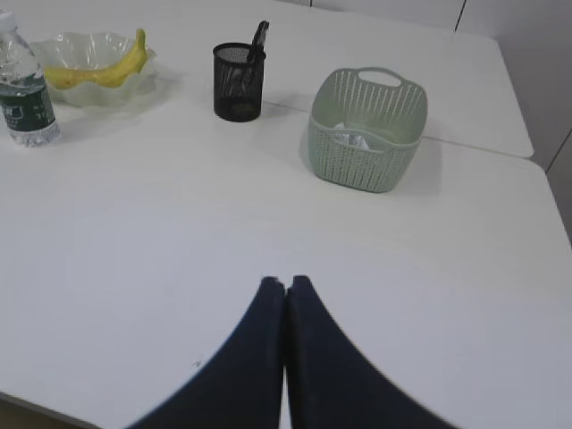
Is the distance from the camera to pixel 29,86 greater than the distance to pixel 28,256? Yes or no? yes
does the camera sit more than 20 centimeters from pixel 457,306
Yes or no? yes
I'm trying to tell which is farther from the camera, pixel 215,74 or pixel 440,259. pixel 215,74
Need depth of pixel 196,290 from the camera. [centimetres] 45.9
